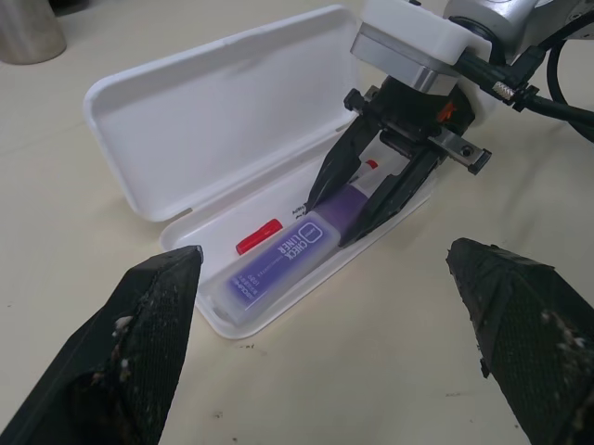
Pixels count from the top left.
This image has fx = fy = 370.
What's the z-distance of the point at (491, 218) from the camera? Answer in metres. 0.26
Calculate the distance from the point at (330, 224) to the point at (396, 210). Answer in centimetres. 4
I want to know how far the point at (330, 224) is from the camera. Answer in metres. 0.23
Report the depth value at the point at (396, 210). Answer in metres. 0.22
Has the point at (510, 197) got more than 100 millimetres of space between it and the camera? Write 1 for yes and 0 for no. 1
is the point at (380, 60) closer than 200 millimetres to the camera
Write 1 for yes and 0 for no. 1
